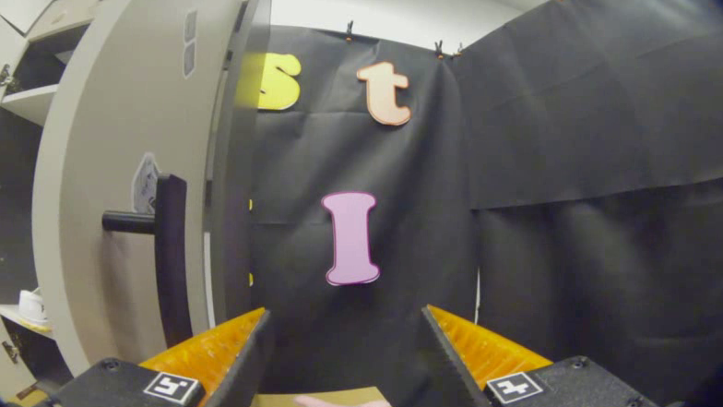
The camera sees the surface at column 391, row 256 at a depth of 90.4 centimetres.
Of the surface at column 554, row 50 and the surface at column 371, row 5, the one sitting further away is the surface at column 371, row 5.
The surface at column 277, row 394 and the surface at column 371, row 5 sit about 173.3 centimetres from each other.
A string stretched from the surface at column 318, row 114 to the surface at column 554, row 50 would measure 77.6 centimetres.
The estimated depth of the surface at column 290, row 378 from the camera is 77.3 centimetres.
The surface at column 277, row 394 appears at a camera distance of 74.5 centimetres.
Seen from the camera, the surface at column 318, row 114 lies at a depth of 89.3 centimetres.
